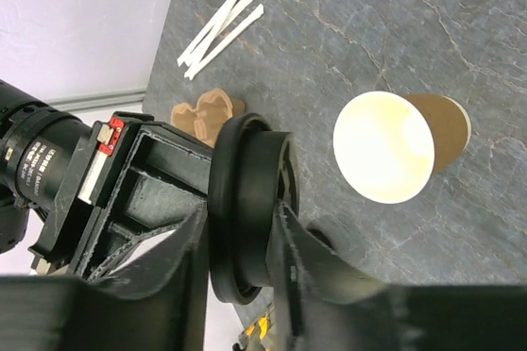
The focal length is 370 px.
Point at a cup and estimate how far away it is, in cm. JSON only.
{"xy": [395, 140], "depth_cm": 34.1}
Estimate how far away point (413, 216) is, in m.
0.380
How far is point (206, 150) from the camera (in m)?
0.208
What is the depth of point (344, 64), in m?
0.407
